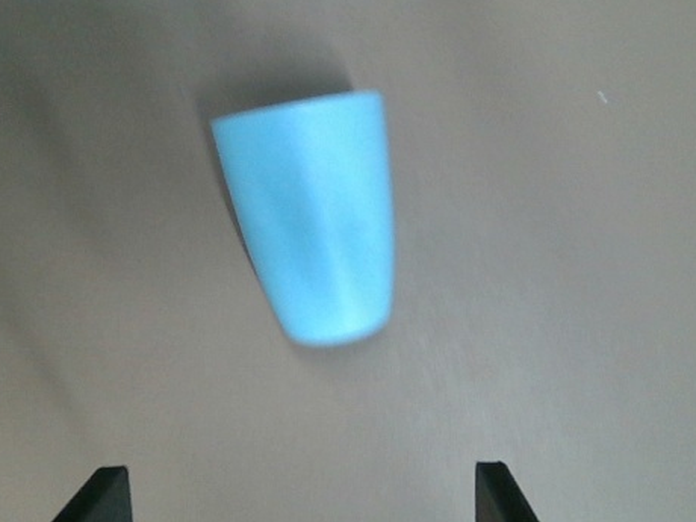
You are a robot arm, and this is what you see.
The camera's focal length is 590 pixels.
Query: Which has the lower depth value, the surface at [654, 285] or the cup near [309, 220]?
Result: the cup near [309, 220]
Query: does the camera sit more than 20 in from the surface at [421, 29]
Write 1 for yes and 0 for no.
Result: 0
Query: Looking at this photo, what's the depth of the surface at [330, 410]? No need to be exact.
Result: 0.32 m
